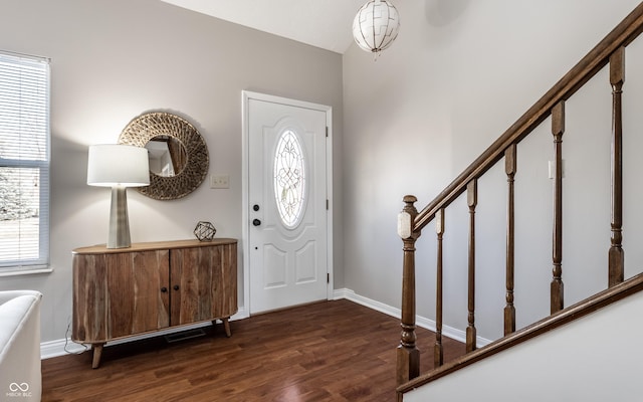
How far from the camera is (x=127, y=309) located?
2434 millimetres

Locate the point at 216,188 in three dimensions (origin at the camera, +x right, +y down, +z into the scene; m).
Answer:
(-0.96, -0.11, 3.22)

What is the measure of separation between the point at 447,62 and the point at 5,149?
10.8 feet

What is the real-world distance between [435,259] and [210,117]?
233 cm

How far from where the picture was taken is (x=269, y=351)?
260cm

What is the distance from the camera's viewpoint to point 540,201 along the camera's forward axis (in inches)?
90.8

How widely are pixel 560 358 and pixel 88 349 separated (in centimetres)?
298

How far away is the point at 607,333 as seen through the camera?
0.98m

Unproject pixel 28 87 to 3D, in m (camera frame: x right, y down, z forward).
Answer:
(-2.06, -0.79, 2.49)

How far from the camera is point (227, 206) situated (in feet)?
10.8

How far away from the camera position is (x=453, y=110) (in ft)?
9.28

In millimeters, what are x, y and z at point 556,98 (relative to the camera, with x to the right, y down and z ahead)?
(779, -339, 1176)

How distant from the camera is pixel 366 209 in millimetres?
3717

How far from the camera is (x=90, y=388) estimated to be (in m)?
2.10

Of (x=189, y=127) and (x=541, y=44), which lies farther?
(x=189, y=127)

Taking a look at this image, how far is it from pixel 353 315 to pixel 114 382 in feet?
6.56

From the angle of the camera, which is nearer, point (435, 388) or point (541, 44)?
point (435, 388)

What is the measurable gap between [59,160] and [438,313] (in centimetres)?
274

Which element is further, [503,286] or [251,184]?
[251,184]

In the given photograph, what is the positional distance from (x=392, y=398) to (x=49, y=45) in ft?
10.7

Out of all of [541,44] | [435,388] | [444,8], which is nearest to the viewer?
[435,388]

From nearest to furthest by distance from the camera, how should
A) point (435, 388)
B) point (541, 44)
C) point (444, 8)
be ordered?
point (435, 388) < point (541, 44) < point (444, 8)

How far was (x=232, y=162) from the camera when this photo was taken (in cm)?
331
